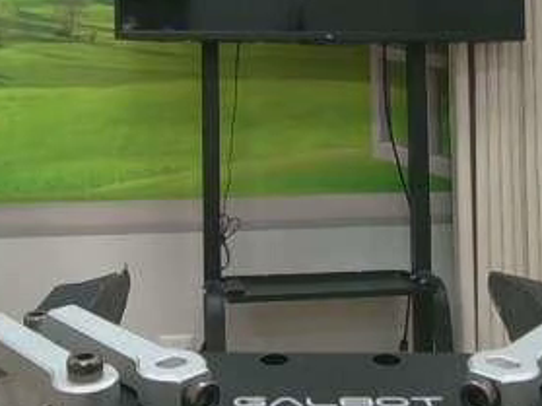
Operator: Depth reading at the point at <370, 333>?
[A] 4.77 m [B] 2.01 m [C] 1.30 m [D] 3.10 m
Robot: B
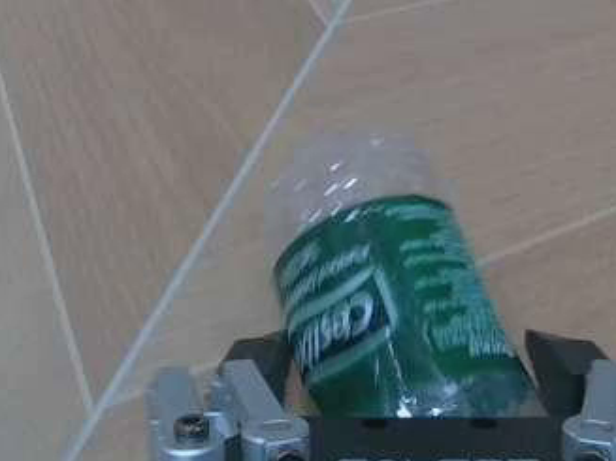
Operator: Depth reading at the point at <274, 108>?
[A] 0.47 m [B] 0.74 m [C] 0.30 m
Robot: C
